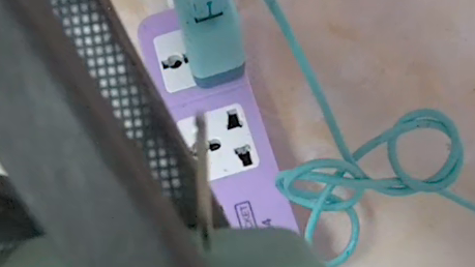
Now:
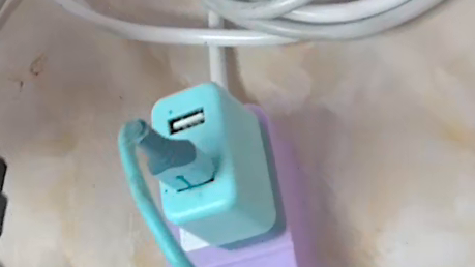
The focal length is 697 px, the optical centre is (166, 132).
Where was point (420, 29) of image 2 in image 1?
out of view
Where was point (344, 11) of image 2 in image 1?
out of view
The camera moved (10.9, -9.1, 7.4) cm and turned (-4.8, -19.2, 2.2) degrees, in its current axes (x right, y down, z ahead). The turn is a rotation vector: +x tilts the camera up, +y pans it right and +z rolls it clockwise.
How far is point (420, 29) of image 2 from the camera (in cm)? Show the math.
In image 1: out of view, so can't triangulate
Depth ≈ 27.7 cm
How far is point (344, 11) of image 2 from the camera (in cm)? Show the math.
In image 1: out of view, so can't triangulate
Depth ≈ 27.2 cm
